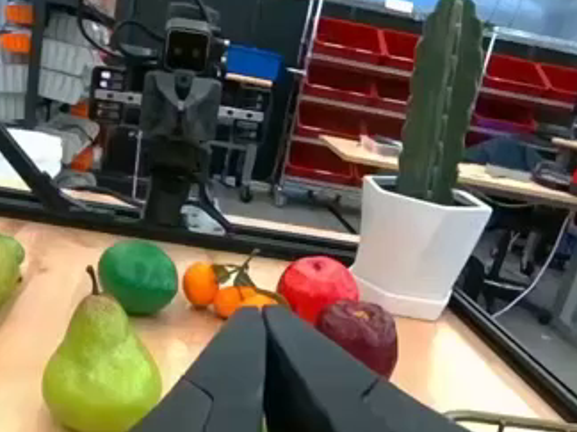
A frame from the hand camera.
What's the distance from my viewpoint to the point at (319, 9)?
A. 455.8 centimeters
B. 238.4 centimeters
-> A
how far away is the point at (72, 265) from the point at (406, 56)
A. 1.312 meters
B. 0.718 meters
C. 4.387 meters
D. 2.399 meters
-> C
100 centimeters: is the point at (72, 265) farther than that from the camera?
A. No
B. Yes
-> A
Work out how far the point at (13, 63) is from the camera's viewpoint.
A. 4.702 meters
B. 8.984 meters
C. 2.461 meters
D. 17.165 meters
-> C
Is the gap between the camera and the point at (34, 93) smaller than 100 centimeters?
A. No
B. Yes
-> A
